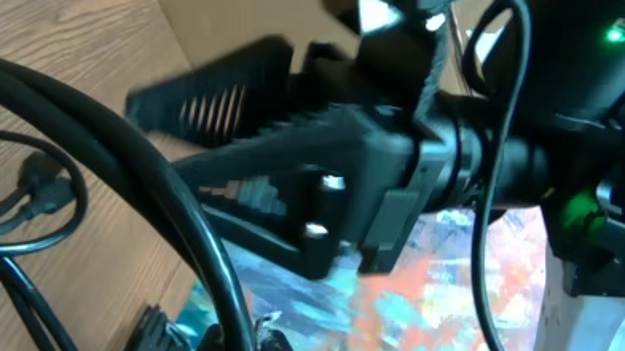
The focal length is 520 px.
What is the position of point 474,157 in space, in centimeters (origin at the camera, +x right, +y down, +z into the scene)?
(6.9, -0.8, 23.3)

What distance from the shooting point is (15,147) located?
529mm

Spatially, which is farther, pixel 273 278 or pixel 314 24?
pixel 273 278

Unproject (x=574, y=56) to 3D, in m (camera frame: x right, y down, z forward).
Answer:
(0.104, -0.048, 0.218)

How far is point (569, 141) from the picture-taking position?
247 millimetres

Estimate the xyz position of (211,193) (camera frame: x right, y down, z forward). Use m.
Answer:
(-0.036, 0.006, 0.179)

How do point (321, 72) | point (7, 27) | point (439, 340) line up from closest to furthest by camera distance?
point (321, 72), point (7, 27), point (439, 340)

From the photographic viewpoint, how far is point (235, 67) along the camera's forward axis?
0.22m

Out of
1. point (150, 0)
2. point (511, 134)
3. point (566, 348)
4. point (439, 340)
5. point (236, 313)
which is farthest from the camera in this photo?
point (439, 340)

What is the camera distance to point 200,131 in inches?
8.87

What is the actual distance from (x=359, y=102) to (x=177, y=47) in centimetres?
76.6

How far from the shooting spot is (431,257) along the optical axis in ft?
3.64

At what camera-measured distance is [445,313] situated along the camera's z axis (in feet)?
3.56

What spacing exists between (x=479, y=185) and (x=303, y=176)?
9.3cm

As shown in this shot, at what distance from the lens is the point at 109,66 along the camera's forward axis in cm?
70.5

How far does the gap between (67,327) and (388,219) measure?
483mm

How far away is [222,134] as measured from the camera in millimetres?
230

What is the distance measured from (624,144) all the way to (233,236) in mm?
176

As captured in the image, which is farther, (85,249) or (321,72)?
(85,249)

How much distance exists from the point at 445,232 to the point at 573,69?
33.67 inches

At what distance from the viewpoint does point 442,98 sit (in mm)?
236

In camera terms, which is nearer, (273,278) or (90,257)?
(90,257)
